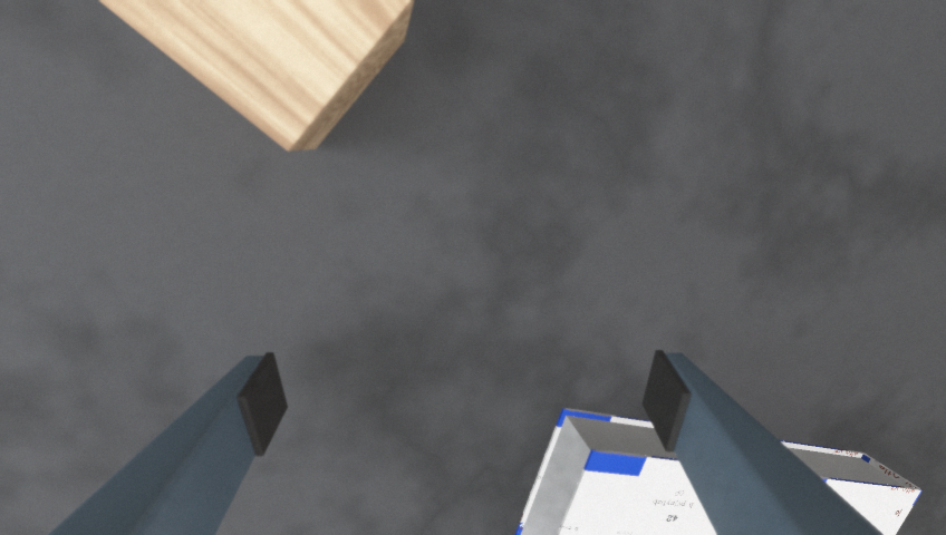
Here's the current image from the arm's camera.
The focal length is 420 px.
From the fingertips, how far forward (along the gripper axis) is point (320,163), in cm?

Around 2.0 centimeters.

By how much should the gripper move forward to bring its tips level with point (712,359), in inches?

Around 1.2 inches.

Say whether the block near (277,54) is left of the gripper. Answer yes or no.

Yes.

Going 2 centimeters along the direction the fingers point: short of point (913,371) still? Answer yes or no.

Yes.

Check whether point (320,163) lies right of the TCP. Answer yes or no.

No.

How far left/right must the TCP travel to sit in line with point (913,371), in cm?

Right 17.5 centimeters.

